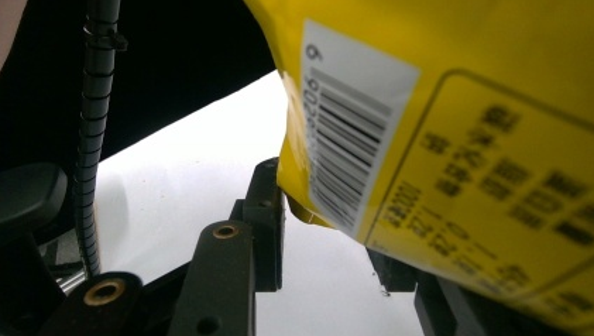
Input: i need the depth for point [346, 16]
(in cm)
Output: Its depth is about 4.5cm.
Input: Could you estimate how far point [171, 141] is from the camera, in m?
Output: Roughly 0.381m.
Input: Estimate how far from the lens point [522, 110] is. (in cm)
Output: Estimated at 3.7cm.
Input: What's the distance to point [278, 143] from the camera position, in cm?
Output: Estimated at 32.1cm.
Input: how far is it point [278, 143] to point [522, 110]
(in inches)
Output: About 11.4in, straight-line.
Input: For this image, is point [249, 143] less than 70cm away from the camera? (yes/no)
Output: yes
